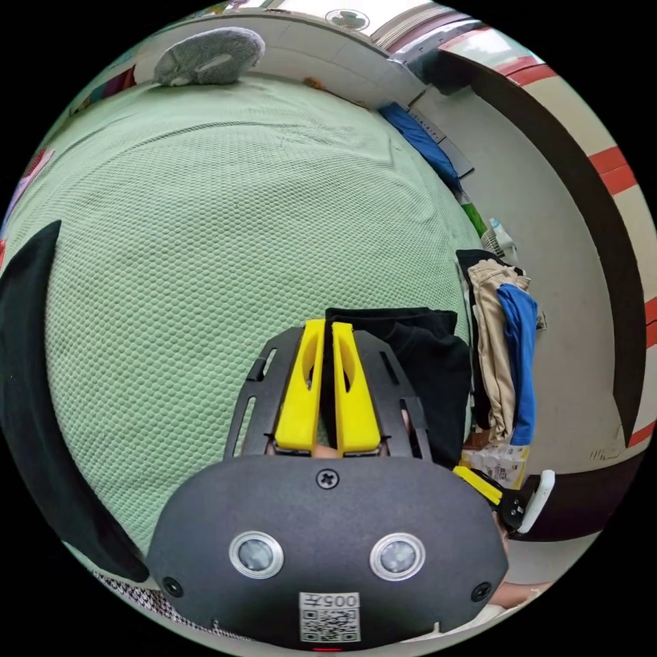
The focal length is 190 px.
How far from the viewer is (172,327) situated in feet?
0.48

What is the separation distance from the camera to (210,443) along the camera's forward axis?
146mm

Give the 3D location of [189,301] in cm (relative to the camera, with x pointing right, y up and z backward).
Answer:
(-14.0, 3.2, -15.9)

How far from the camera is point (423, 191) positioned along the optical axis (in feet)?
1.63

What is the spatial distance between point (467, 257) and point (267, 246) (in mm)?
480

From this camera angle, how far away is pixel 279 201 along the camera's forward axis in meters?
0.23

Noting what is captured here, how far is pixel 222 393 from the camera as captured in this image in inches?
6.32

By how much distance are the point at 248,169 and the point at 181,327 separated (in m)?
0.25

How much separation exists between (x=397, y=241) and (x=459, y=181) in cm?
114.8

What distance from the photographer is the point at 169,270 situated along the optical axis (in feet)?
0.49

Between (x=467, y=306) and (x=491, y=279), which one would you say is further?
(x=467, y=306)

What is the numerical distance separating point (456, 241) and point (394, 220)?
0.33 m

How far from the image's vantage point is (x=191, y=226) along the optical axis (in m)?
0.16

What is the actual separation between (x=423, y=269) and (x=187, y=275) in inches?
15.32

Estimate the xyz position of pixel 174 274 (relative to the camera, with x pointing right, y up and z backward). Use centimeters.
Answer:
(-16.0, 6.0, -15.2)

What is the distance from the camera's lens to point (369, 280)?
273 mm

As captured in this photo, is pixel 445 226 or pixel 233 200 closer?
pixel 233 200

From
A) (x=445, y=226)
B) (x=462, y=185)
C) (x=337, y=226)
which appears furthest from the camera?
(x=462, y=185)

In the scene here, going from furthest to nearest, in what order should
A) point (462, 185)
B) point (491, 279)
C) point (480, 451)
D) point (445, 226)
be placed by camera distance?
point (480, 451), point (462, 185), point (445, 226), point (491, 279)

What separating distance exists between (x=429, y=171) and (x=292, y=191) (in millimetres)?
922

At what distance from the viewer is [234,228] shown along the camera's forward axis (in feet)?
0.63

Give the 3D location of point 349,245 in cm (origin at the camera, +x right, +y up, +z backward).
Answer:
(2.7, 13.2, -27.0)

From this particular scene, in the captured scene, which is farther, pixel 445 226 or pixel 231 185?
pixel 445 226
